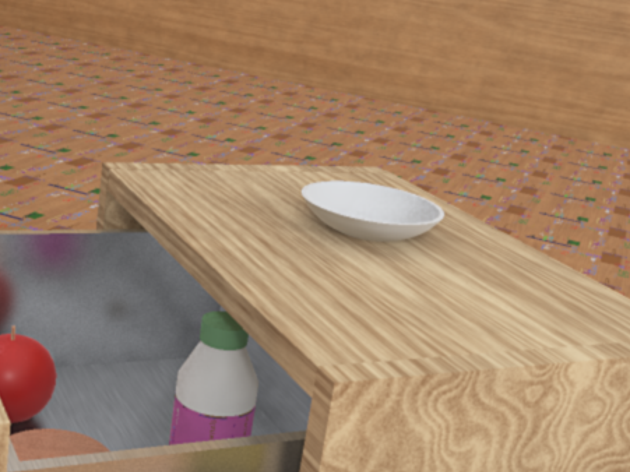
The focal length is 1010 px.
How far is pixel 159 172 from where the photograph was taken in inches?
31.57

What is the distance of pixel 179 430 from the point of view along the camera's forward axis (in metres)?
0.625

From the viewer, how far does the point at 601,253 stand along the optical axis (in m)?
2.044

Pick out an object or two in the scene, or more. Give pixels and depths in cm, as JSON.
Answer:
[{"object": "bowl", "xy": [372, 208], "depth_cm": 76.7}]

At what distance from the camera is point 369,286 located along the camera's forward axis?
0.623 meters

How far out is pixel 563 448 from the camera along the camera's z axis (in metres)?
0.580

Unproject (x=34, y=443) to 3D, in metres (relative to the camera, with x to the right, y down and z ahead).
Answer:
(-0.177, 0.131, 0.626)

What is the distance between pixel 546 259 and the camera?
0.737 metres

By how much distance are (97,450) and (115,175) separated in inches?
9.20

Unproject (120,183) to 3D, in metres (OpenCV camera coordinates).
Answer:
(-0.149, -0.040, 0.764)

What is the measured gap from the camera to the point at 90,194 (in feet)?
6.214

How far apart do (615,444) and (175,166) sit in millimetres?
405

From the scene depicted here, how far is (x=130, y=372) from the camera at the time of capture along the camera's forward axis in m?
0.818
